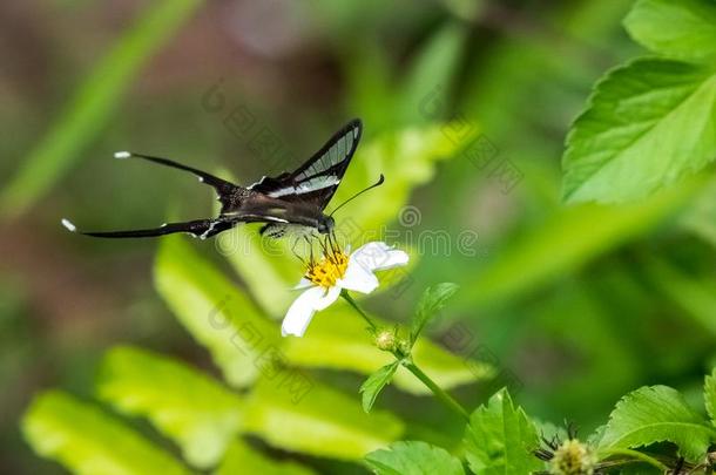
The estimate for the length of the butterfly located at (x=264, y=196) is 6.1 centimeters.
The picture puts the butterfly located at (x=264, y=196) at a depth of 26.8 centimeters.
